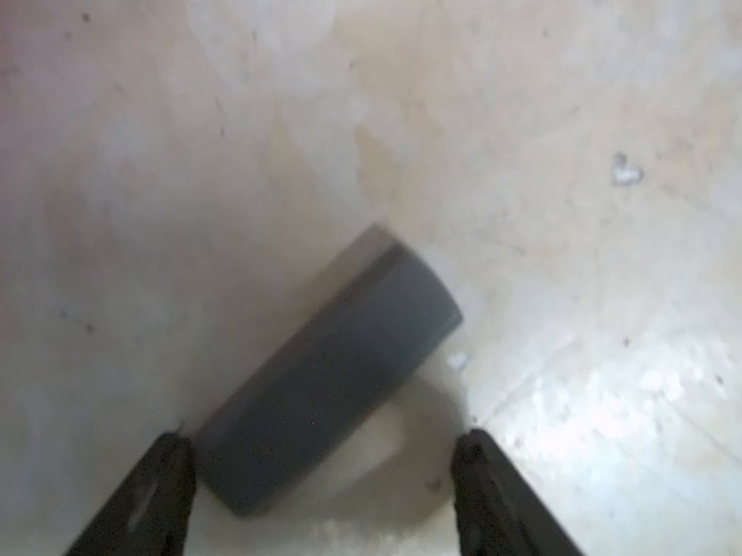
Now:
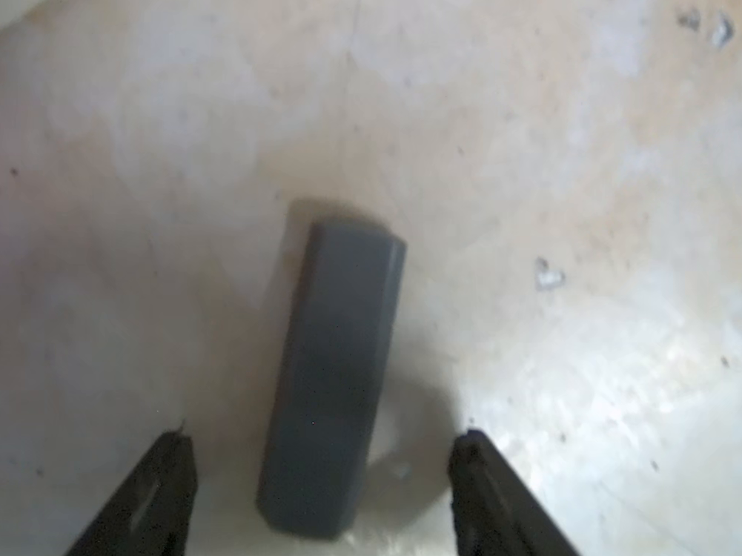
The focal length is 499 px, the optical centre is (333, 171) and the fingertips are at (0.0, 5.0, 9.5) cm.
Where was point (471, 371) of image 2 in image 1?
[537, 264]
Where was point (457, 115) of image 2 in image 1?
out of view
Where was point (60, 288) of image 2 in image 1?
[123, 141]
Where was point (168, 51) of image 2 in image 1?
out of view
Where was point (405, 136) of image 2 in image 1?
[489, 13]
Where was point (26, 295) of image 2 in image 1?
[88, 147]
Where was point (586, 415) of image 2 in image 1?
[652, 321]
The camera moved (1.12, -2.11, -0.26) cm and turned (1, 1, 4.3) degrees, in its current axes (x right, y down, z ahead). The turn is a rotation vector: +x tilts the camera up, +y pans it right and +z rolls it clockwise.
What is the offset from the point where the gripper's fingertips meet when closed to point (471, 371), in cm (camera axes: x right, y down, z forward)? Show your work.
In image 1: (537, 264)
Lens distortion: small
Without the rotation = (537, 264) rotated by (-1, -1, -4.3) degrees = (534, 257)
Disparity in y = 257 − 371 = -114 px
Pixels from centre = 257 − 171 = 86 px
Depth = (focal length × move down − pixels from centre × move ahead) ÷ disparity = (499 × (-2.11) − 86 × (-0.26)) ÷ (-114) = (-1052.89 − (-22.36)) ÷ (-114) = -1030.53 ÷ (-114) = 9.0 cm
Right of the camera ≈ 2.5 cm
Down from the camera ≈ 3.4 cm
From the fingertips = (right, down, depth) − fingertips = (2.5, 3.4, 9.0) − (0.0, 5.0, 9.5) = (2.5, -1.6, -0.5) cm
If I closed now, would that point be between the fingertips? maybe
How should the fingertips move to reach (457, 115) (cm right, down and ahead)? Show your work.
In image 1: out of view, so can't triangulate
Depth by eye ≈ 9.4 cm
Right of the camera = (x − centre x) × depth ÷ focal length = (457 − 333) × 9.4 ÷ 499 = 2.3 cm
Down from the camera = (y − centre y) × depth ÷ focal length = (115 − 171) × 9.4 ÷ 499 = -1.1 cm
From the fingertips = (right, down, depth) − fingertips = (2.3, -1.1, 9.4) − (0.0, 5.0, 9.5) = (2.3, -6.1, -0.1) cm
If I closed now, would that point be between the fingertips? no
